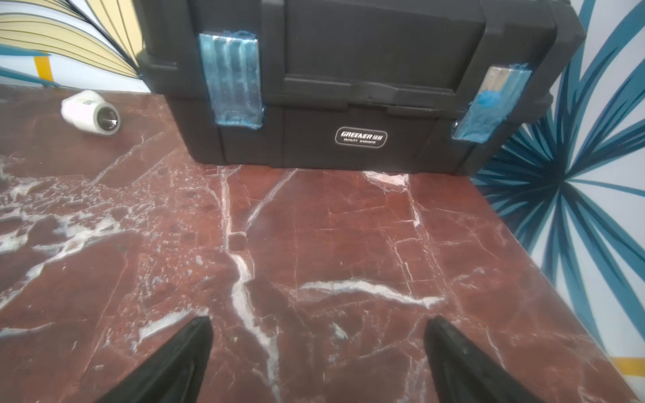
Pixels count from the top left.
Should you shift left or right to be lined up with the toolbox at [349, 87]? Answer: right
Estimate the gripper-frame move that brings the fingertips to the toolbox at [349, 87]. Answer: 2.8 centimeters right, 8.0 centimeters up and 17.3 centimeters forward
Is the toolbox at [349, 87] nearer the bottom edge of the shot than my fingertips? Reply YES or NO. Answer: NO
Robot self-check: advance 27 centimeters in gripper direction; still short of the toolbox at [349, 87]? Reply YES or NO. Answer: NO
